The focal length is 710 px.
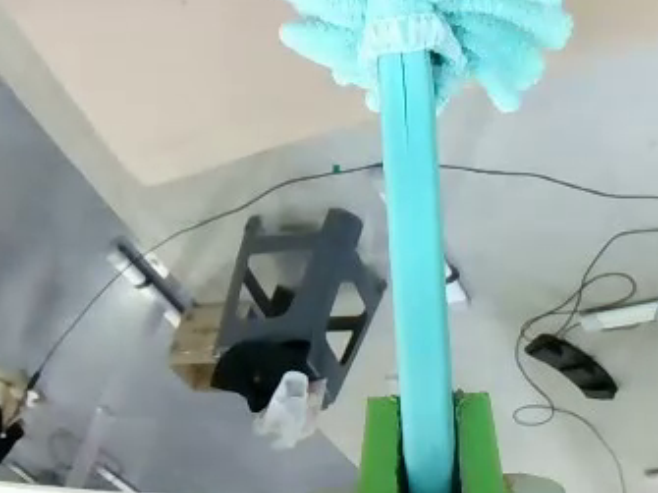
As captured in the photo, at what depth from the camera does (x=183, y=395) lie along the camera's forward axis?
275.9 centimetres

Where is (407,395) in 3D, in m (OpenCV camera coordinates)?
(0.014, 0.026, 0.123)

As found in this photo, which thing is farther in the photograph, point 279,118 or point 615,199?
point 615,199

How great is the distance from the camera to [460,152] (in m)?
1.581

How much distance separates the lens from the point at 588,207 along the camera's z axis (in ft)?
5.256

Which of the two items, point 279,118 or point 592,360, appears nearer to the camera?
point 279,118

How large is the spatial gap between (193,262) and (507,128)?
1079mm

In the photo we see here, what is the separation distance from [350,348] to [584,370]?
0.719 meters

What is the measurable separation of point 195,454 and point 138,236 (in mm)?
1434

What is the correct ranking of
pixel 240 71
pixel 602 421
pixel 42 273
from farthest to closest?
pixel 42 273
pixel 602 421
pixel 240 71

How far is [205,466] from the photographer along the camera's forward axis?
3.235 metres

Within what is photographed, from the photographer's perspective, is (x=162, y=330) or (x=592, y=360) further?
(x=162, y=330)

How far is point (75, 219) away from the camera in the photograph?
2129 millimetres

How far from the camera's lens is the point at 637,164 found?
4.832 feet

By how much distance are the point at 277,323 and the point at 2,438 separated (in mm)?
2334

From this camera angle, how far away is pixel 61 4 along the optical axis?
0.482 m

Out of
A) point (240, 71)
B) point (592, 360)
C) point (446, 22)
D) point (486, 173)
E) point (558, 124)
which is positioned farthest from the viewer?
point (592, 360)

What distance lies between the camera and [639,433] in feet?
7.336

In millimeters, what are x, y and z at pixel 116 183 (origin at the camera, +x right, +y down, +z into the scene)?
(-605, -176, 1966)

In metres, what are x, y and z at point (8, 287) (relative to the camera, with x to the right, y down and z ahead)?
(-1.220, 0.159, 2.527)

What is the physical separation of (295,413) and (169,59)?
3.924 ft

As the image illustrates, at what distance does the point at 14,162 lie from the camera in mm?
2008

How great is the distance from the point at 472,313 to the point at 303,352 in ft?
1.994
